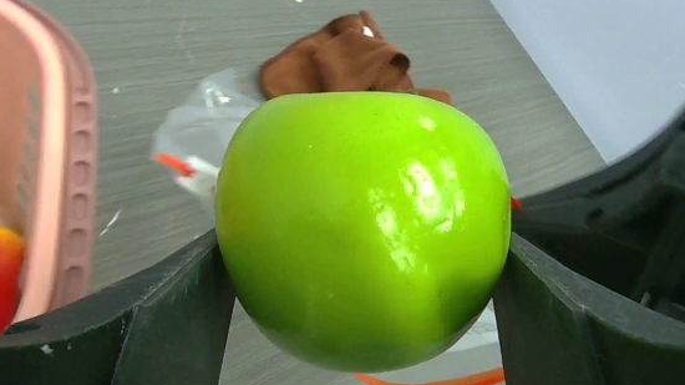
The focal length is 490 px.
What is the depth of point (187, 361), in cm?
10.6
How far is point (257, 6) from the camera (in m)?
0.55
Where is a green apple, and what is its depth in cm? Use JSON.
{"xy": [363, 203], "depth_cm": 9.7}
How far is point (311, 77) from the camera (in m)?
0.52
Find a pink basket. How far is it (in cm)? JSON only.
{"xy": [31, 76], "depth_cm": 21.3}
